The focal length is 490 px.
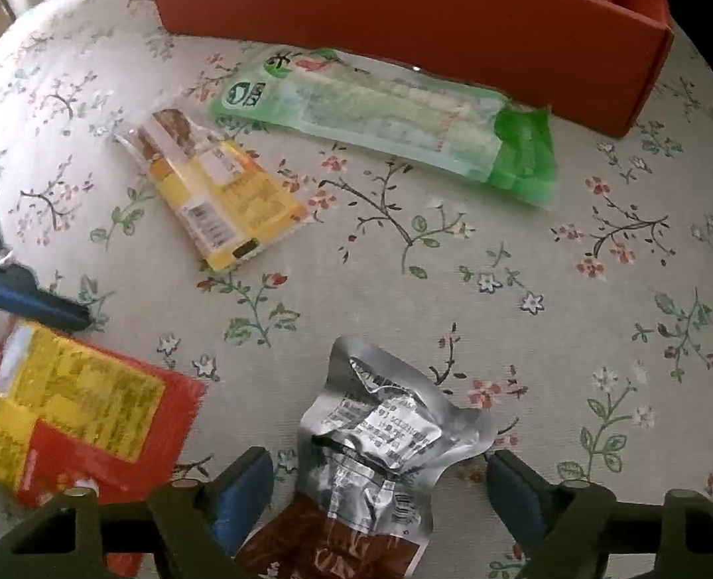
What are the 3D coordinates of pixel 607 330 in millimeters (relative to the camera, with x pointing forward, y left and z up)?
(169, -94, -14)

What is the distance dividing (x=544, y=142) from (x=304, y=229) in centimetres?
11.4

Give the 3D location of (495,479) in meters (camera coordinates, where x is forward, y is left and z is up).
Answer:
(0.118, -0.036, -0.049)

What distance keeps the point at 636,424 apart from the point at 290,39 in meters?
0.256

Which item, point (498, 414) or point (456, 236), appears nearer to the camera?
point (498, 414)

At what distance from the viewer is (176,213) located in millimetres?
198

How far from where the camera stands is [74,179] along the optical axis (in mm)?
224

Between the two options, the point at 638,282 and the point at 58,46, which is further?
the point at 58,46

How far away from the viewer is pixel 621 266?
0.597ft

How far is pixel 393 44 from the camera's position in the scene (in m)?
0.232

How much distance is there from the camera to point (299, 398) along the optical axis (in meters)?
0.165

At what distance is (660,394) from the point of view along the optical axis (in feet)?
0.511

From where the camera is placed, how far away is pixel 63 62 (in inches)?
11.24

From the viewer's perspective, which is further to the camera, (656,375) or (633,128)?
(633,128)

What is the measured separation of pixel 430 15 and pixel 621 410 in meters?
0.191

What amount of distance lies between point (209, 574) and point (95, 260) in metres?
0.177

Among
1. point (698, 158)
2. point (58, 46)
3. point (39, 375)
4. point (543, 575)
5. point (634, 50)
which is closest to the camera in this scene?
point (543, 575)

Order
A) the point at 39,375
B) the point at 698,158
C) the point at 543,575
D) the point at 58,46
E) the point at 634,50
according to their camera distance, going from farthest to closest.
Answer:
the point at 58,46 > the point at 698,158 > the point at 634,50 > the point at 39,375 > the point at 543,575

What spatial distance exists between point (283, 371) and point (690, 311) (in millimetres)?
164

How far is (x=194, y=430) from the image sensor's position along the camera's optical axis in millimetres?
162

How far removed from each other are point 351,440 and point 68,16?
41.9 cm

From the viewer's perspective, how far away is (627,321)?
0.170 m

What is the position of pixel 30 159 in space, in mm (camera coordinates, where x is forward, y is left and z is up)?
(238, 190, 81)
